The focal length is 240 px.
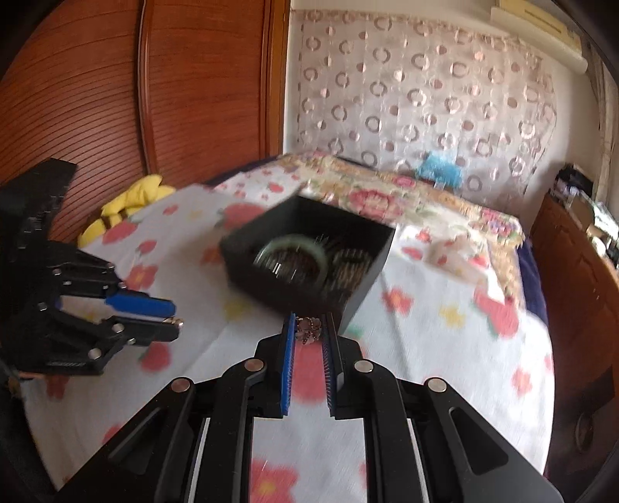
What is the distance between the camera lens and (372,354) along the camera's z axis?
0.187 metres

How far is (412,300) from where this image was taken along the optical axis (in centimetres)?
23.3

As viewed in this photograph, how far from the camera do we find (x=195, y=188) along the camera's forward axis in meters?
0.432

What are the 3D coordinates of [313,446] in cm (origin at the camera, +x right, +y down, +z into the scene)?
(0.3, 12.9, 12.9)

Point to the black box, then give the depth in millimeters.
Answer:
(348, 306), 169 millimeters

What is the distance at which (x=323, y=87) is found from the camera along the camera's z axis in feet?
5.563

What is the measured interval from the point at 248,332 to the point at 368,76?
2.086 meters

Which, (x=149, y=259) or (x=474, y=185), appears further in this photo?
(x=474, y=185)

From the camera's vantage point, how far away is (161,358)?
16.9 cm

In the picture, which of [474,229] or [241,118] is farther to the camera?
[241,118]

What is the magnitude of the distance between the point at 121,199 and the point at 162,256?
43.9 centimetres

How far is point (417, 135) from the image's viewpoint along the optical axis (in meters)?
1.586

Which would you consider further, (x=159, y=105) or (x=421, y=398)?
(x=159, y=105)

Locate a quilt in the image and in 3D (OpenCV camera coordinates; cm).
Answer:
[406, 197], at (48.5, -31.2, 108.1)

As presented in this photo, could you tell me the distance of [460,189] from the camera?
1595mm

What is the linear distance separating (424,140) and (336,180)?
3.466 ft

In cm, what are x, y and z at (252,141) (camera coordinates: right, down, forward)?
(-31.6, -66.4, 118.5)

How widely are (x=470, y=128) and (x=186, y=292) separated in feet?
6.724

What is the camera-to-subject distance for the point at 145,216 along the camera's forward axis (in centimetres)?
35.2

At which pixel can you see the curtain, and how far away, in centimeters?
(426, 89), 131.5 centimeters
